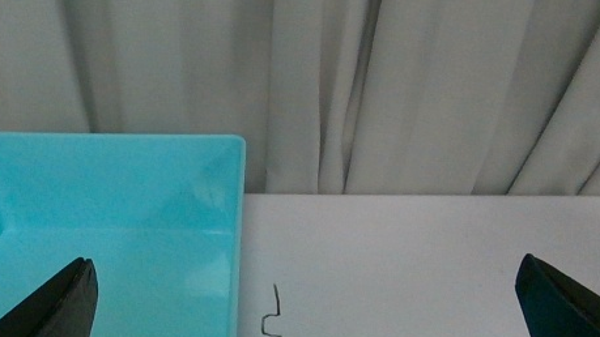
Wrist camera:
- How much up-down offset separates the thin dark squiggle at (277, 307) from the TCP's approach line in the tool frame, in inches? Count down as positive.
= +10.0
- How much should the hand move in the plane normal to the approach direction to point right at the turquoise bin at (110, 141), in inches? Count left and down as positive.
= (+5.1, +5.8)
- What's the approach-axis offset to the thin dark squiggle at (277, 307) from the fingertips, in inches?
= 9.0
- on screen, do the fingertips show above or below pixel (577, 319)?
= above
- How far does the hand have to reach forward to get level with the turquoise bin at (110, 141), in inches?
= 12.5
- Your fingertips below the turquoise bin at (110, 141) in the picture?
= yes
